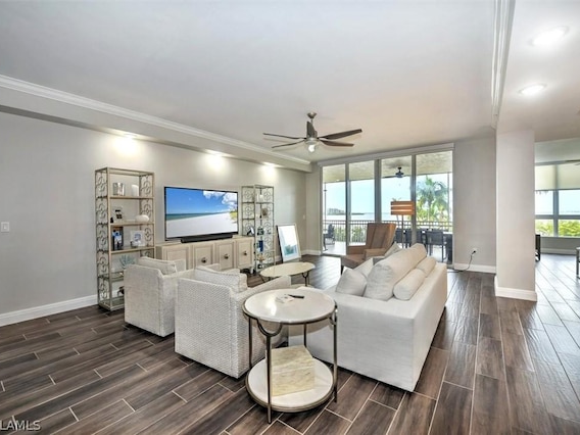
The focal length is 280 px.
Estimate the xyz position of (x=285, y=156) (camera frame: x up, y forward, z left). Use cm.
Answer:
(152, 692, 11)

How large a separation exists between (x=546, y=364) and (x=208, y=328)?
284cm

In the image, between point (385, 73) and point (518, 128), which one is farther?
point (518, 128)

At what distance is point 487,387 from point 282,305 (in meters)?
1.65

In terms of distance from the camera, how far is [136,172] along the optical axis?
13.7 feet

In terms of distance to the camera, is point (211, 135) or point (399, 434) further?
point (211, 135)

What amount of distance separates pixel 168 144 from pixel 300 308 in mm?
4110

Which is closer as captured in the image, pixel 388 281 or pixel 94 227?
pixel 388 281

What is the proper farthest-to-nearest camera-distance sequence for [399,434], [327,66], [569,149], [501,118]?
[569,149]
[501,118]
[327,66]
[399,434]

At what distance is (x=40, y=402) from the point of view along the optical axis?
195 centimetres

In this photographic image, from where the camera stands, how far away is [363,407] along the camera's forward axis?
182 cm

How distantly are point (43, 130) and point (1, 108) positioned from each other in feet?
1.42

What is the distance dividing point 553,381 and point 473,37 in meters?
2.77

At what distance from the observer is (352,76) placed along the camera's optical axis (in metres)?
2.92

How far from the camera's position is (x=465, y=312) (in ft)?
11.2

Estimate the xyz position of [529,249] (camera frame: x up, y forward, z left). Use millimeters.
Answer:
(-452, 3826, -3376)

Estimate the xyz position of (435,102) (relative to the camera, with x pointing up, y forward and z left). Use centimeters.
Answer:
(153, 365, -195)

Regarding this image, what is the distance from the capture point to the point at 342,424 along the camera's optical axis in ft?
5.53

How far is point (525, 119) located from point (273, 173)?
5.04 m

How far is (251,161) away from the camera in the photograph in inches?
250

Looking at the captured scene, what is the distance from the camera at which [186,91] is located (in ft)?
10.8

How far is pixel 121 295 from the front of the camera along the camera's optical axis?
4037mm

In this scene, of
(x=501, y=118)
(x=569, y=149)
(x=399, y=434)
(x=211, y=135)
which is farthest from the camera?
(x=569, y=149)
